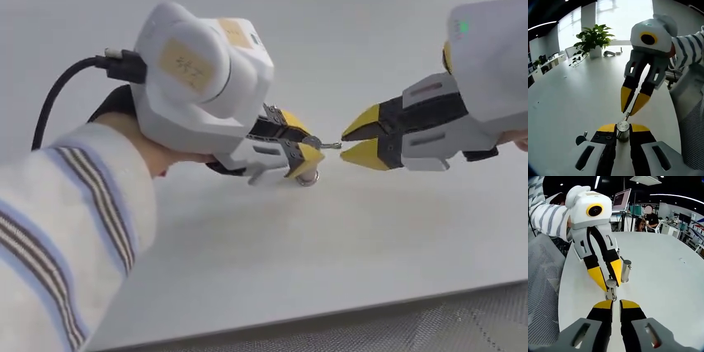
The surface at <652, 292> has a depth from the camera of 0.19 m.
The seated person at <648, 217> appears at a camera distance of 1.79 m.
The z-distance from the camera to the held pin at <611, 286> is 0.13 m.
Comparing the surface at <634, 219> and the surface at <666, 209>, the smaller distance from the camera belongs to the surface at <634, 219>.
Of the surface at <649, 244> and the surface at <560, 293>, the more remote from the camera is the surface at <649, 244>.
